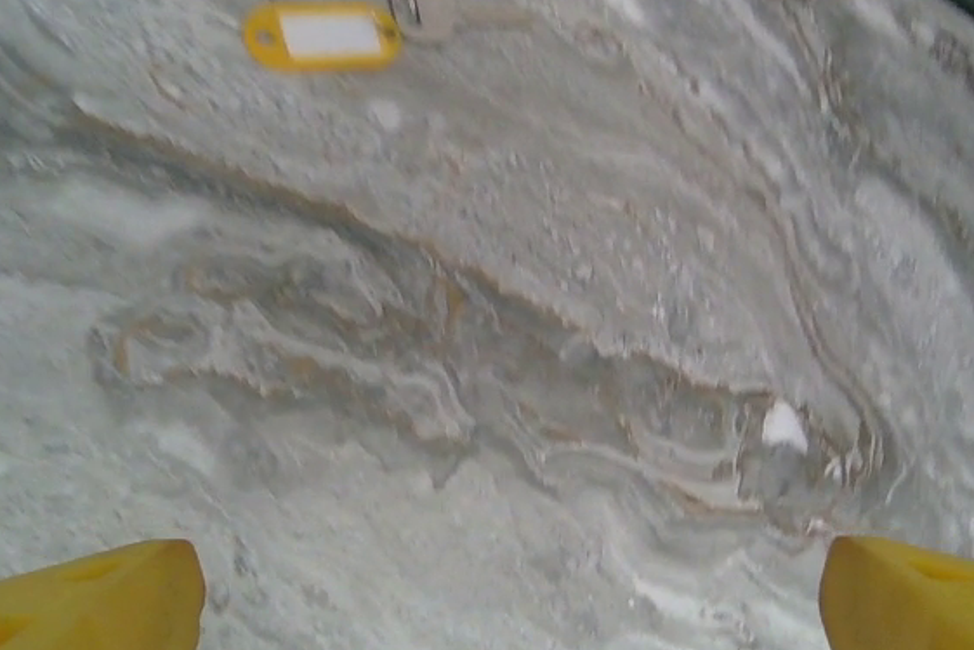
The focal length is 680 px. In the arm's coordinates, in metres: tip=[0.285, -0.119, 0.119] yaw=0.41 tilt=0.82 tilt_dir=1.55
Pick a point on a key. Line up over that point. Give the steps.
Key: pixel (427, 13)
Where the gripper would land: (354, 550)
Gap right in the picture ≈ 0.013 m
Gap up in the picture ≈ 0.173 m
Picture right, in the arm's axes = (cos(yaw), sin(yaw)) = (cos(0.41), sin(0.41)) = (0.917, 0.399)
Picture up, in the arm's axes = (-sin(yaw), cos(yaw)) = (-0.399, 0.917)
Move = gap right × picture right + gap up × picture up = 0.013 × (0.917, 0.399) + 0.173 × (-0.399, 0.917) = (-0.057, 0.164) m
New position = tip + move = (0.285, -0.119) + (-0.057, 0.164) = (0.228, 0.045) m
Length of the move = √((-0.057)² + 0.164²) = 0.174 m
Lined up before moving (within 0.02 m)? 0.174 ≥ 0.02, so no
